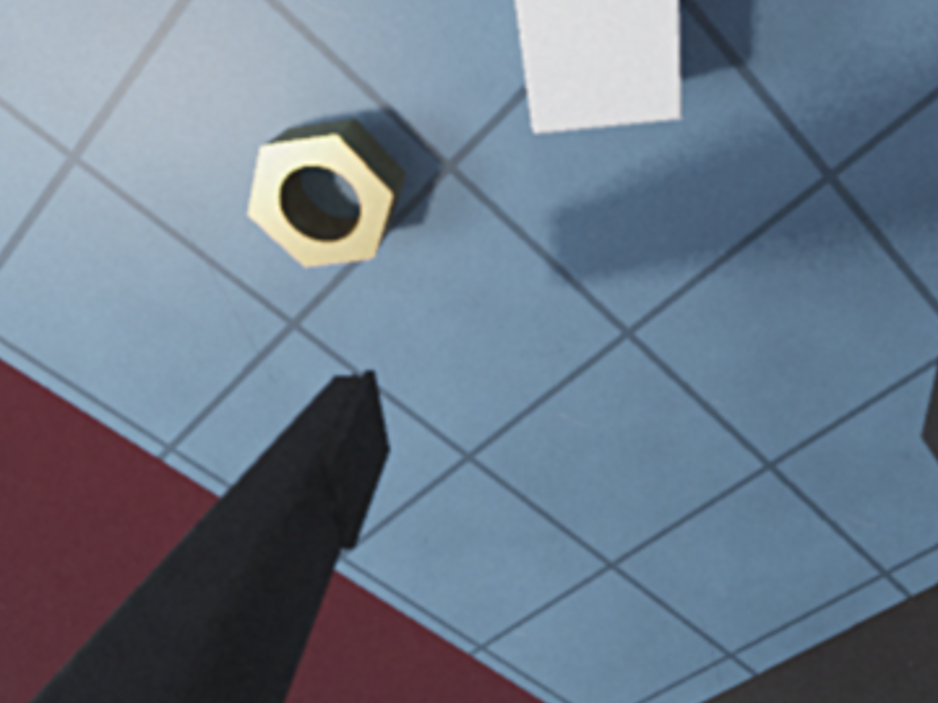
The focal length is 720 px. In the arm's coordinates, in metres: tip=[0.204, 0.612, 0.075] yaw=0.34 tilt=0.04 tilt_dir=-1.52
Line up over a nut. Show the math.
Nut: pixel (303, 214)
Going straight down, the gripper lands at: (635, 267)
Error right in the image ≈ -0.070 m
Error up in the image ≈ 0.017 m
Image right, in the arm's axes = (cos(yaw), sin(yaw)) = (cos(0.34), sin(0.34)) = (0.943, 0.333)
Image up, in the arm's axes = (-sin(yaw), cos(yaw)) = (-0.333, 0.943)
Move = error right × image right + error up × image up = -0.070 × (0.943, 0.333) + 0.017 × (-0.333, 0.943) = (-0.072, -0.007) m
New position = tip + move = (0.204, 0.612) + (-0.072, -0.007) = (0.132, 0.605) m
Distance to move = √((-0.072)² + (-0.007)²) = 0.072 m
Lined up before moving (within 0.02 m)? 0.072 ≥ 0.02, so no
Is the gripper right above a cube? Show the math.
Cube: pixel (600, 37)
Going straight down, the gripper lands at: (635, 267)
Error right in the image ≈ -0.008 m
Error up in the image ≈ 0.054 m
Image right, in the arm's axes = (cos(yaw), sin(yaw)) = (cos(0.34), sin(0.34)) = (0.943, 0.333)
Image up, in the arm's axes = (-sin(yaw), cos(yaw)) = (-0.333, 0.943)
Move = error right × image right + error up × image up = -0.008 × (0.943, 0.333) + 0.054 × (-0.333, 0.943) = (-0.026, 0.048) m
New position = tip + move = (0.204, 0.612) + (-0.026, 0.048) = (0.178, 0.660) m
Distance to move = √((-0.026)² + 0.048²) = 0.055 m
Lined up (within 0.02 m)? 0.055 ≥ 0.02, so no
